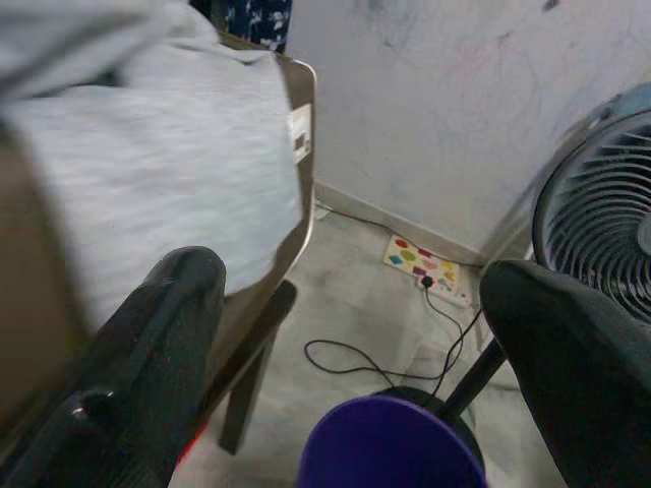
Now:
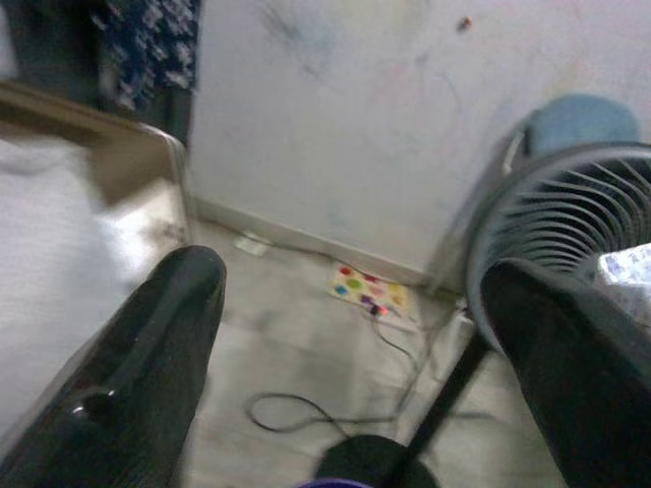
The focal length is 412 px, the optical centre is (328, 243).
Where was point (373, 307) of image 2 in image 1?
[425, 279]
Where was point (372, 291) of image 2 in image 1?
[425, 264]
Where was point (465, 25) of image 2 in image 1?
[552, 4]
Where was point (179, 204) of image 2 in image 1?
[308, 125]
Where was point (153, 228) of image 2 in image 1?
[293, 137]
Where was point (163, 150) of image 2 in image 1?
[307, 77]
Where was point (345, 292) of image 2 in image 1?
[399, 262]
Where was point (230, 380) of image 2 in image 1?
[291, 323]
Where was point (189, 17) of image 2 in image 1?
out of view
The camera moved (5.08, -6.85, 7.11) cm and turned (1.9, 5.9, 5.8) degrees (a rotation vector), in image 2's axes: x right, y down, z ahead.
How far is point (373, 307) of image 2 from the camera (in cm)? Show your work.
Same point in image 1: (425, 279)
Lens distortion: small
Without the rotation = (425, 279) rotated by (-1.9, -5.9, -5.8) degrees = (385, 284)
Parallax in y = 284 - 307 = -23 px
Pixels from centre = 284 - 243 = 41 px
Depth = (focal length · move down - pixels from centre · move ahead) / parallax = (412 · (-6.85) - 41 · 7.11) / (-23) = (-2822.2 - 291.51) / (-23) = -3113.71 / (-23) = 135.4 cm
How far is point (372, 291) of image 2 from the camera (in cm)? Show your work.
Same point in image 1: (425, 264)
Lens distortion: small
Without the rotation = (425, 264) rotated by (-1.9, -5.9, -5.8) degrees = (384, 270)
Parallax in y = 270 - 291 = -21 px
Pixels from centre = 270 - 243 = 27 px
Depth = (focal length · move down - pixels from centre · move ahead) / parallax = (412 · (-6.85) - 27 · 7.11) / (-21) = (-2822.2 - 191.97) / (-21) = -3014.17 / (-21) = 143.5 cm
